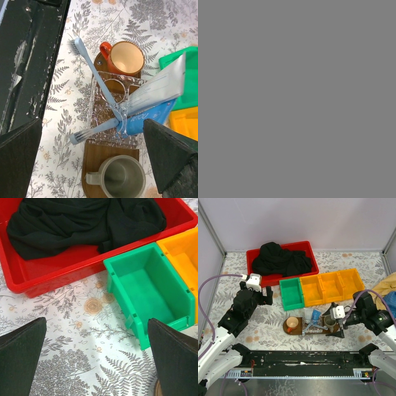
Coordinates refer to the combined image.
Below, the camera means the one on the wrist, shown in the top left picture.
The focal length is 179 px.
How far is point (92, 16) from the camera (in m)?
0.424
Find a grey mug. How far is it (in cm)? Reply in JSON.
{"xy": [122, 178], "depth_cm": 29.7}
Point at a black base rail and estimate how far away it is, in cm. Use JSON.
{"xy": [20, 62], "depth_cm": 35.7}
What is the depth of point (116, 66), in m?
0.309
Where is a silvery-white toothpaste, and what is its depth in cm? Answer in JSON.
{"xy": [160, 85], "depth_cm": 21.2}
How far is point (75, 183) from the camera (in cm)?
31.5
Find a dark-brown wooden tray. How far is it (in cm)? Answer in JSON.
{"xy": [98, 159], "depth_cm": 30.7}
